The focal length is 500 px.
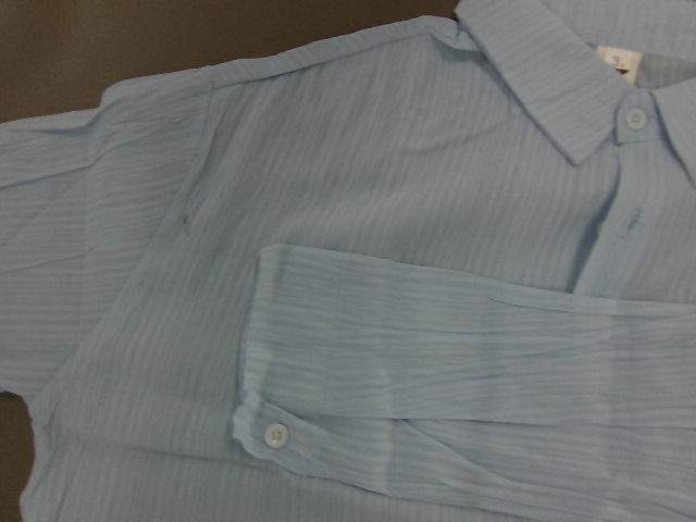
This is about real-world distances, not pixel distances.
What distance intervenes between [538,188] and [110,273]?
0.857ft

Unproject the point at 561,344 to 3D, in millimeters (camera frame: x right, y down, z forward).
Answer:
(124, 49, 293)

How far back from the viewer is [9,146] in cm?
31.4

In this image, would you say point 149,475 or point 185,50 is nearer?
point 149,475

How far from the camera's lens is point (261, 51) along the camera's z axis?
12.57 inches

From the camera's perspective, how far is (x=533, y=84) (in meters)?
0.313

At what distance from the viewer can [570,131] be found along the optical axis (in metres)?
0.303

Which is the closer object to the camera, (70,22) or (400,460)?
(400,460)

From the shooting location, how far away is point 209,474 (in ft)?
0.957

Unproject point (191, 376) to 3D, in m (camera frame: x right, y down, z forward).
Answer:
(-0.093, 0.069, 0.296)

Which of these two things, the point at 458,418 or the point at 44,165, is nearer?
the point at 458,418

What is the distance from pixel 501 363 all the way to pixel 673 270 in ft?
0.380

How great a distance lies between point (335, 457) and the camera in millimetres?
286

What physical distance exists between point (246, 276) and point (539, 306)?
175mm

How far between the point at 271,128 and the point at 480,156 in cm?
12.9

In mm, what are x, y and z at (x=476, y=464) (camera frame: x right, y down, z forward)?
(73, 118, 289)

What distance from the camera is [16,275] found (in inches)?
11.91

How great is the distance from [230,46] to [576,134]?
0.729 feet

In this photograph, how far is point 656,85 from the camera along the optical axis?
1.014 feet

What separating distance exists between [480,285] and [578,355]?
0.069m

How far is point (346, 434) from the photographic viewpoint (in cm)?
28.7
